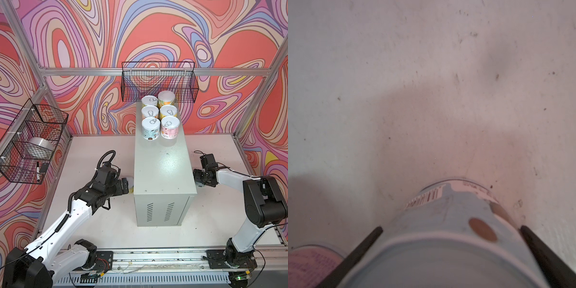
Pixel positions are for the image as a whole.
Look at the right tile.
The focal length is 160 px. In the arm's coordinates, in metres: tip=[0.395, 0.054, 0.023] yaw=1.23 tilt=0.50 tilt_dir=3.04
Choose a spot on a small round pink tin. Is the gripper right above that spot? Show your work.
Small round pink tin: pixel (292, 269)
Where the gripper would land: (448, 225)
Gap right in the picture ≈ -0.088 m
Gap up in the picture ≈ -0.016 m
Picture right, in the arm's axes = (cos(yaw), sin(yaw)) = (cos(1.23), sin(1.23)) = (0.334, 0.942)
Picture up, in the arm's axes = (-sin(yaw), cos(yaw)) = (-0.942, 0.334)
Move = gap right * picture right + gap up * picture up = -0.088 * (0.334, 0.942) + (-0.016) * (-0.942, 0.334) = (-0.014, -0.088) m
Target = tip + move = (0.395, 0.054) + (-0.014, -0.088) = (0.381, -0.034) m
Distance to move = sqrt((-0.014)^2 + (-0.088)^2) = 0.089 m
Lined up (within 0.02 m)? 0.089 >= 0.02, so no
